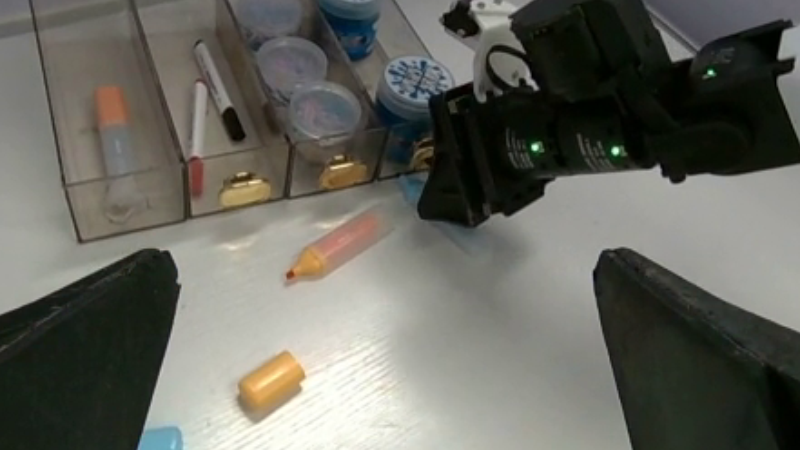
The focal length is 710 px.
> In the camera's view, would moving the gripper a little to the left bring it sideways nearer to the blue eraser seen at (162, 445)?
yes
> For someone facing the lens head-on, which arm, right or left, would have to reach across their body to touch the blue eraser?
left
